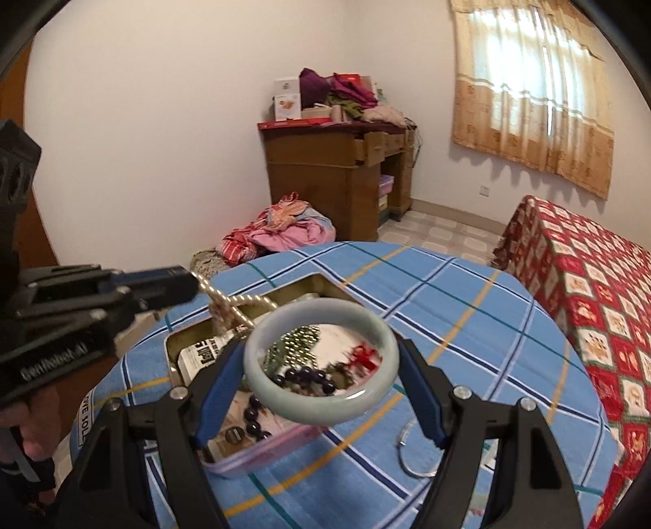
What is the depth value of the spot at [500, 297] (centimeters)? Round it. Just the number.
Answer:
28
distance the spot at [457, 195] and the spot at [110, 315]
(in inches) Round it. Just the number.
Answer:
89
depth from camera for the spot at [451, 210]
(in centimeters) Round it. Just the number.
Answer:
190
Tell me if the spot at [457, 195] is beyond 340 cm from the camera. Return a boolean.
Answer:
False
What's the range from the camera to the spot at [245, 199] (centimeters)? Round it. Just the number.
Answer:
131
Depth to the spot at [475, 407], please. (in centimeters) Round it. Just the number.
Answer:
6
